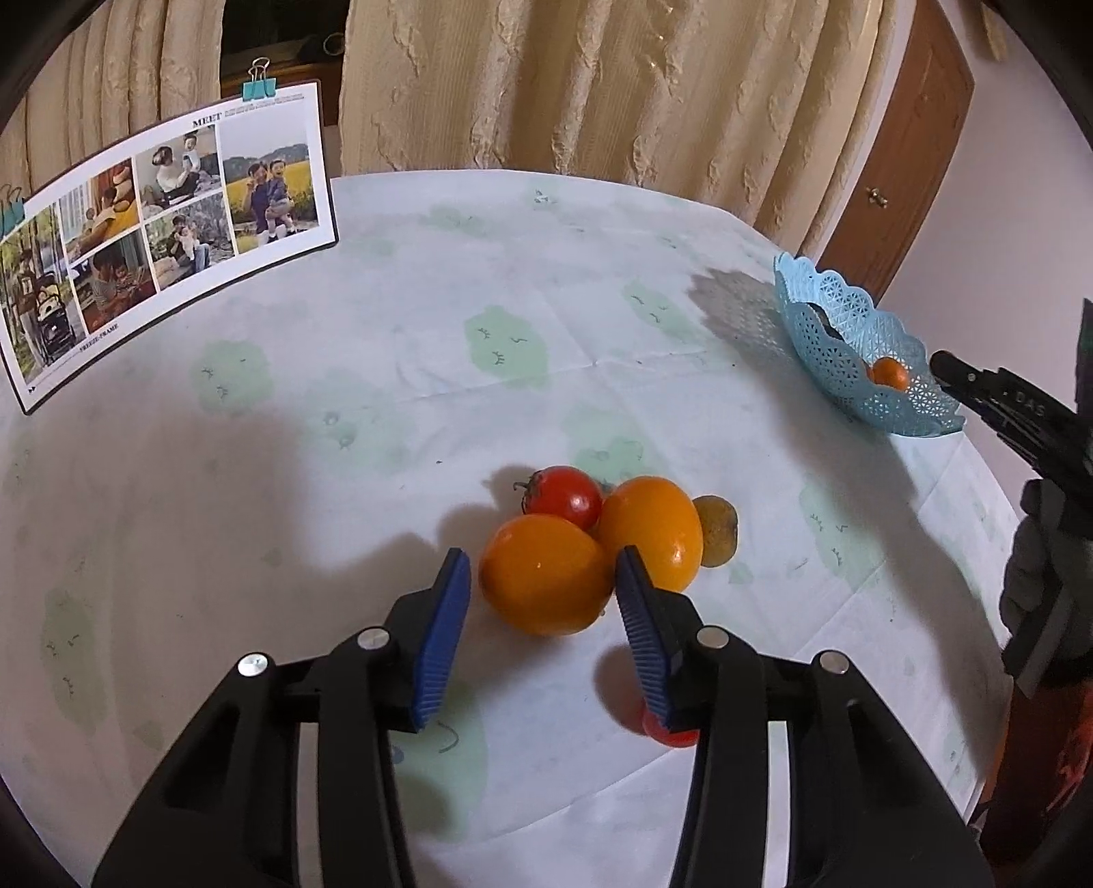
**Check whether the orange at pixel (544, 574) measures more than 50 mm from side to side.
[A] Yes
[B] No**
B

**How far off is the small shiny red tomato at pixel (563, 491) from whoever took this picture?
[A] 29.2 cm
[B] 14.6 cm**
B

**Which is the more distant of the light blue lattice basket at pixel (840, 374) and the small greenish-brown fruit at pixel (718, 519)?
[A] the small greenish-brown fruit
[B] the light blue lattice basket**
B

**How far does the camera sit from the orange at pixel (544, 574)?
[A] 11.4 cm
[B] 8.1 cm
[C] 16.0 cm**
A

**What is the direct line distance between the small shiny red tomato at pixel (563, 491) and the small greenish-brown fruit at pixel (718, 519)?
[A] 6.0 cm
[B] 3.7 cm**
A

